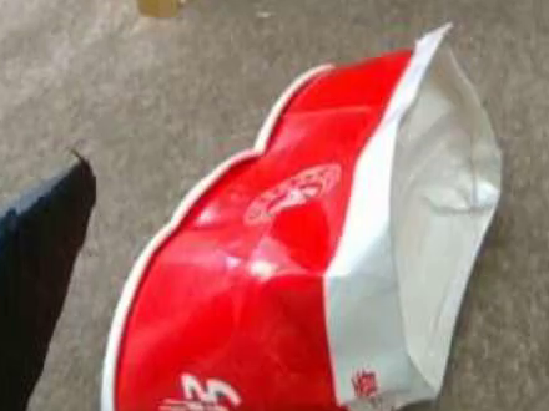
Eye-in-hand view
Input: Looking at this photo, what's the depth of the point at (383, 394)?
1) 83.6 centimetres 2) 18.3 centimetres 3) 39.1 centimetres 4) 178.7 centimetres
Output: 2) 18.3 centimetres
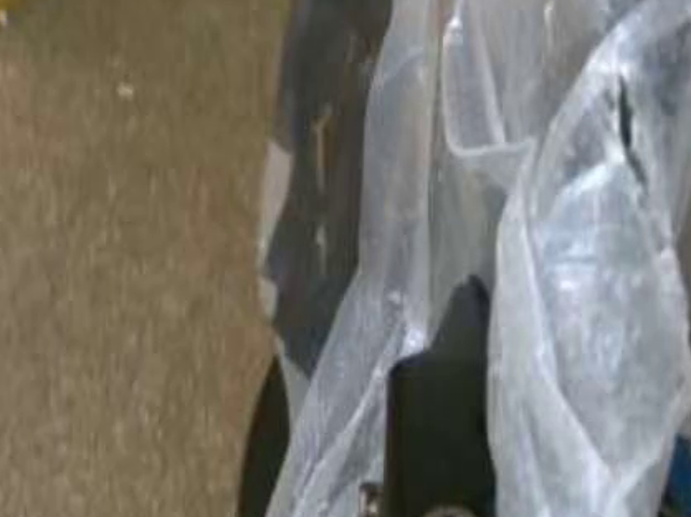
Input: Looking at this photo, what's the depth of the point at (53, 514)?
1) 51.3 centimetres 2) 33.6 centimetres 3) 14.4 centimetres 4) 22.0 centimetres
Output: 2) 33.6 centimetres
